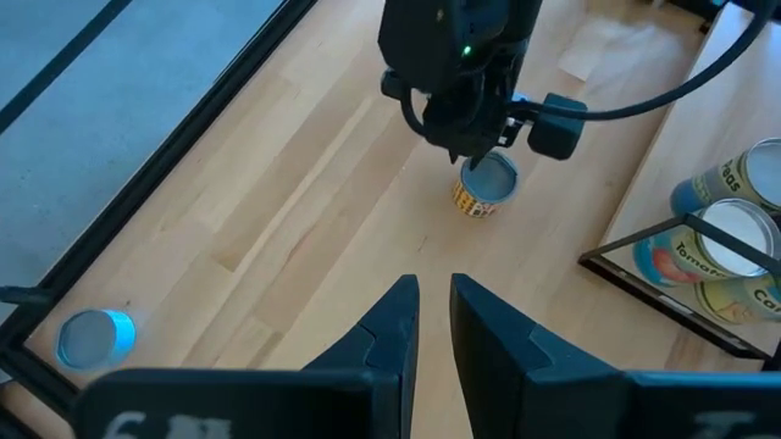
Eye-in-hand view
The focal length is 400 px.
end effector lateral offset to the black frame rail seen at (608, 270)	right 238 millimetres
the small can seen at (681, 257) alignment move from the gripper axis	right 253 millimetres / down 97 millimetres
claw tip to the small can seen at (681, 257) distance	356 millimetres
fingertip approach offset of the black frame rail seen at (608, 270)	316 millimetres
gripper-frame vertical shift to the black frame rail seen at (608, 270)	down 151 millimetres
